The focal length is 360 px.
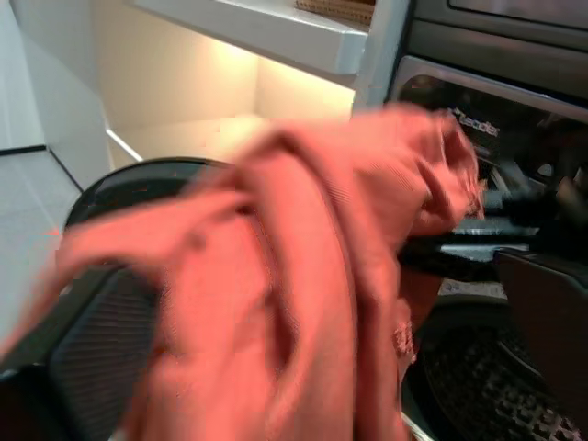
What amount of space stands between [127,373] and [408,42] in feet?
1.170

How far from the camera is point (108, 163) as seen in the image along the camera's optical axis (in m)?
0.934

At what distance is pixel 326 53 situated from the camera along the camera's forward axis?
34.4 cm

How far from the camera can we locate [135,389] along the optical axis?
0.085 m

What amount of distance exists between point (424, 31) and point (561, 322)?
12.46 inches

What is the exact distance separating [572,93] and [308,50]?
0.225m

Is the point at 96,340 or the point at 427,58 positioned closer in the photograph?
the point at 96,340

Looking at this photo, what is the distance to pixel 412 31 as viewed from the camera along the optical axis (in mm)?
331

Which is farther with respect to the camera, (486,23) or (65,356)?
(486,23)

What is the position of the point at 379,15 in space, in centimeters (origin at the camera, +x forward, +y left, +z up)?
(33.1, -7.9, 19.0)

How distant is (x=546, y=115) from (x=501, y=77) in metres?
0.046

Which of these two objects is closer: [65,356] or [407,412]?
[65,356]

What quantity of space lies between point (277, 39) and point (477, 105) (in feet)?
0.685

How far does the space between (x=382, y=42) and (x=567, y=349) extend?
1.060ft

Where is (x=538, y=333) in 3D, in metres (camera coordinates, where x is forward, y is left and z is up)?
(0.088, -0.060, -0.027)

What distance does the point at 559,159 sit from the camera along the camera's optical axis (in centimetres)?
28.1

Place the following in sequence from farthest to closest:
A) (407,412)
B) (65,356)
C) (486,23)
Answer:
(407,412) → (486,23) → (65,356)

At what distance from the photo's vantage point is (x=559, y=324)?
0.081 m

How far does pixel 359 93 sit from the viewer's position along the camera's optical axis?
0.369m

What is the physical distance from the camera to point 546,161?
0.943ft

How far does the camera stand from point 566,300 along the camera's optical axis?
7.9 cm

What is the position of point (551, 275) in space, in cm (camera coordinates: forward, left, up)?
(8.2, -5.8, -1.2)

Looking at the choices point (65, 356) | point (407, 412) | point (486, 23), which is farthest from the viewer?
point (407, 412)
